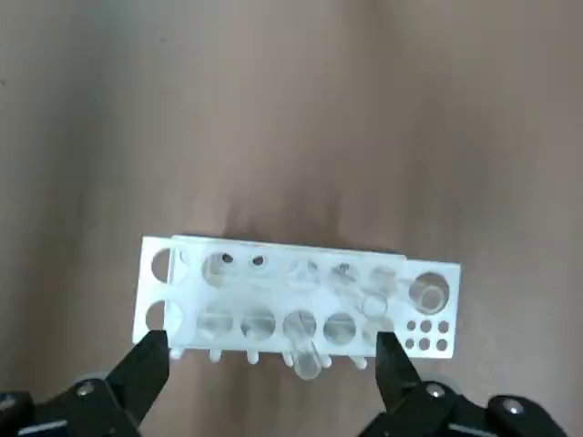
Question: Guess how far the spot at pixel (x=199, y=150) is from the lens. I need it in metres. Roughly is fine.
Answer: approximately 0.32 metres

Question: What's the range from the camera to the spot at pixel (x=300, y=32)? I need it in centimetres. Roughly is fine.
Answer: approximately 34 centimetres

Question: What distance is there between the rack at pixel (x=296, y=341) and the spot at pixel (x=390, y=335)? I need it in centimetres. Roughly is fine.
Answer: approximately 12 centimetres

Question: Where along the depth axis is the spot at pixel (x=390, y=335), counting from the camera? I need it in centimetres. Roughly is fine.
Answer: approximately 13 centimetres

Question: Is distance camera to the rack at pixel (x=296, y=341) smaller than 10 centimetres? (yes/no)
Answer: no

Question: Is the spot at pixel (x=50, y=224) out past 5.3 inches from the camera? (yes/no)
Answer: yes

